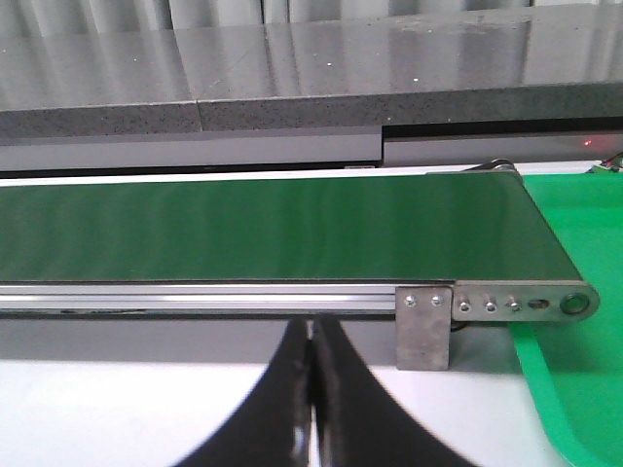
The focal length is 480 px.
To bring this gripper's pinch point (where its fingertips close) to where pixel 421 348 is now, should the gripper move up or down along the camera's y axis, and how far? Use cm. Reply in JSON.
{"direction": "down", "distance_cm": 5.1}

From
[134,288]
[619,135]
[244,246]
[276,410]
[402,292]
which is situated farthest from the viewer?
[619,135]

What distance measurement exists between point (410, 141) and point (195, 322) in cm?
34.9

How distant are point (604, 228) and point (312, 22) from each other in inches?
30.76

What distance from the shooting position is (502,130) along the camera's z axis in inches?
22.77

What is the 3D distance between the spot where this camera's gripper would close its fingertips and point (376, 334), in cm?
25.3

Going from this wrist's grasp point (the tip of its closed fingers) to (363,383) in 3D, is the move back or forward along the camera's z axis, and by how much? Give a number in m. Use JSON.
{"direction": "back", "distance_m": 0.034}

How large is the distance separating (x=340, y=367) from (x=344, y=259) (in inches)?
9.14

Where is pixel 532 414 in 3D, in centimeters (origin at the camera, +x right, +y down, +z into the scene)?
(13.5, 11.6, 29.0)

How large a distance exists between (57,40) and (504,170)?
1028 mm

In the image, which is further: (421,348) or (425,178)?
(425,178)

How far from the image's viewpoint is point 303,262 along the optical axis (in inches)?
12.58

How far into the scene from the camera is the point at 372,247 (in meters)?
0.329

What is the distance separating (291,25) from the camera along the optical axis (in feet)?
3.361

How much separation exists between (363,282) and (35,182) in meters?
0.529

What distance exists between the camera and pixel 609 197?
18.45 inches

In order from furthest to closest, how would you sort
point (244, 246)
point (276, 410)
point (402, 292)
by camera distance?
point (244, 246) > point (402, 292) > point (276, 410)

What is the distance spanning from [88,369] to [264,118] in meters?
0.341

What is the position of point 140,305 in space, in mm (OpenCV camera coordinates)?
(-112, 56, 322)

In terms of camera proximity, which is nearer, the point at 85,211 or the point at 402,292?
the point at 402,292

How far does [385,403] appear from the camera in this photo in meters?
0.076

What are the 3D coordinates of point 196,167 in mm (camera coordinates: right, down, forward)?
(-149, -72, 636)

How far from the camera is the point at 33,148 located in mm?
640

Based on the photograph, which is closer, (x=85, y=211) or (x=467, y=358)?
(x=467, y=358)

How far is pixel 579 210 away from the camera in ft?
1.553

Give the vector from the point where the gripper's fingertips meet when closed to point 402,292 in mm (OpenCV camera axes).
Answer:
(55, 11, 179)

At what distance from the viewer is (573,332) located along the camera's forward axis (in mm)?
339
